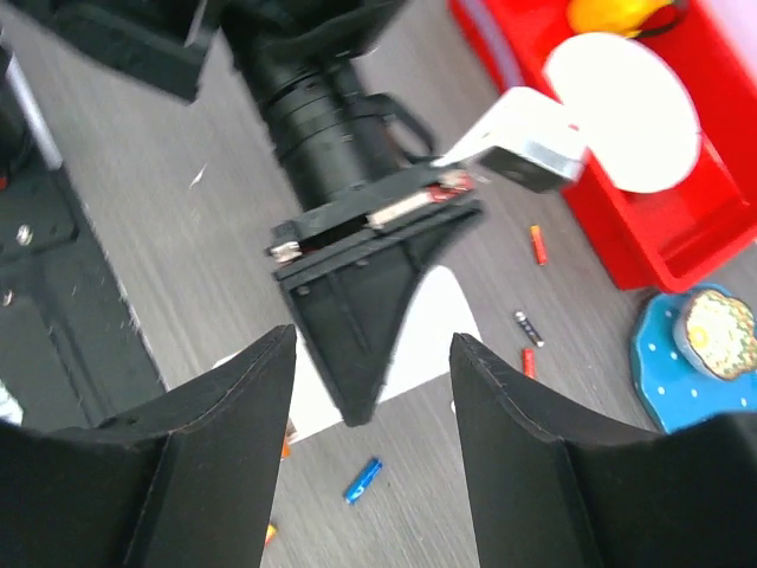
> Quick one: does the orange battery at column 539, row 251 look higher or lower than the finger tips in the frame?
In the frame, the orange battery at column 539, row 251 appears higher than the finger tips.
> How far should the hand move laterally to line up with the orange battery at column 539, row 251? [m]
Roughly 0.174m to the right.
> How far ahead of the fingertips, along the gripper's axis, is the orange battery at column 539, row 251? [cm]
26.6cm or so.
